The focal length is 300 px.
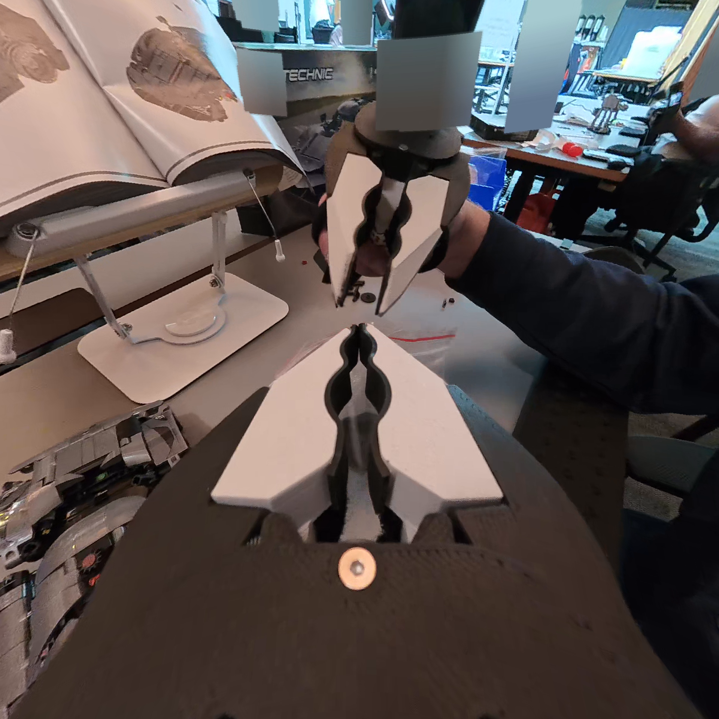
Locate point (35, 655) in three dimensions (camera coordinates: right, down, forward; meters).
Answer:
(-0.157, 0.143, 0.146)

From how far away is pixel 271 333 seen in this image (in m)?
0.409

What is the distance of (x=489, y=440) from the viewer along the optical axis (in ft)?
0.251

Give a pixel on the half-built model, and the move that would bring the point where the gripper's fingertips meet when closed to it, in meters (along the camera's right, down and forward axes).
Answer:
(85,486), offset (-0.206, 0.111, 0.076)

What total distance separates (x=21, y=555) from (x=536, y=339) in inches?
17.55

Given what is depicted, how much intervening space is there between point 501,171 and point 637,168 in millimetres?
1349

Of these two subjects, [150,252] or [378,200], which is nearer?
[378,200]

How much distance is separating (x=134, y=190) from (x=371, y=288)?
32.1 cm

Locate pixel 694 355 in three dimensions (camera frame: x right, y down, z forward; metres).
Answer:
(0.310, -0.004, 0.279)

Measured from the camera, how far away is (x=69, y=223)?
22.1 cm

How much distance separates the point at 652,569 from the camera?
25.1cm

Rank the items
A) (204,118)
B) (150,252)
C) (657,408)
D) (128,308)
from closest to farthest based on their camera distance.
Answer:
1. (204,118)
2. (657,408)
3. (128,308)
4. (150,252)

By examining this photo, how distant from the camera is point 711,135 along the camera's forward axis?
50.29 inches

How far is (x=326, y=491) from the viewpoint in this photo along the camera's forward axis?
71mm

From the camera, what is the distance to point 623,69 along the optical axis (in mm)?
4037

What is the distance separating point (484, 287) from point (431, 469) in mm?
279

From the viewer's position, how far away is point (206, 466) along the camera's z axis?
0.070 metres

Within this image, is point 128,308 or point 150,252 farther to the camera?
point 150,252
